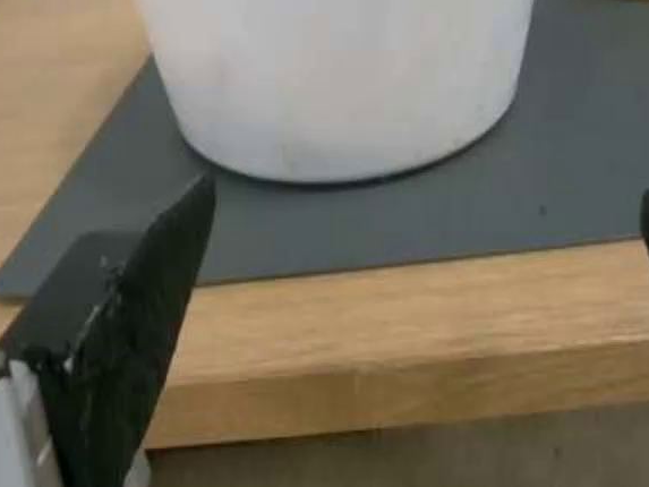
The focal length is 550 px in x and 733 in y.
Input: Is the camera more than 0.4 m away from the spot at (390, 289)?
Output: No.
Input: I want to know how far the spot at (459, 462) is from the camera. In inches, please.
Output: Somewhere near 41.9 in.
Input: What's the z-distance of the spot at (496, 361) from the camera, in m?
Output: 0.180 m.
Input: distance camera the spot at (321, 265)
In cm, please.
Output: Estimated at 21.9 cm.
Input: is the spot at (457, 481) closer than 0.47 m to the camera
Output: No.
